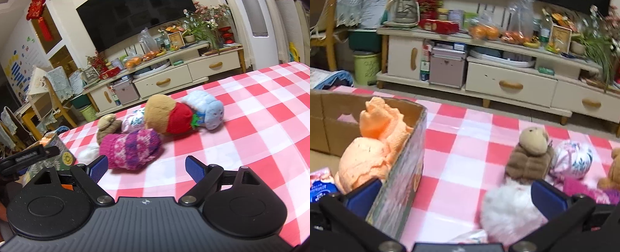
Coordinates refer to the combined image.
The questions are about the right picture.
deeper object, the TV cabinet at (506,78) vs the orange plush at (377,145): The TV cabinet
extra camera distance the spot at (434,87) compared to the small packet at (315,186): 113.0 cm
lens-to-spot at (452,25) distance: 115.5 cm
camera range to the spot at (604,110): 121.4 cm
